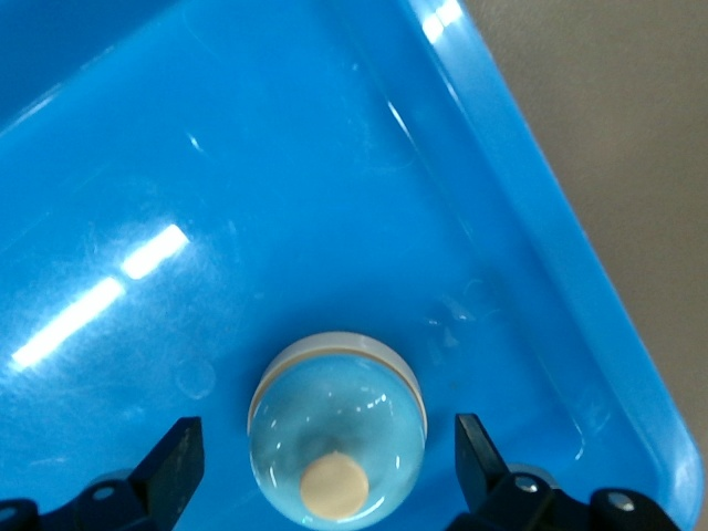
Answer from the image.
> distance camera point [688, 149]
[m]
0.150 meters
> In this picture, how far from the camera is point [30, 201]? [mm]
149 millimeters
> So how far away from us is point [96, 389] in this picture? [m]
0.163 meters
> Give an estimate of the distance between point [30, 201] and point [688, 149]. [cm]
23.3 centimeters
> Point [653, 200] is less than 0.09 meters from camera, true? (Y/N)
N
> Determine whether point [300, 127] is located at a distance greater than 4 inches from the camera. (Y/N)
Y
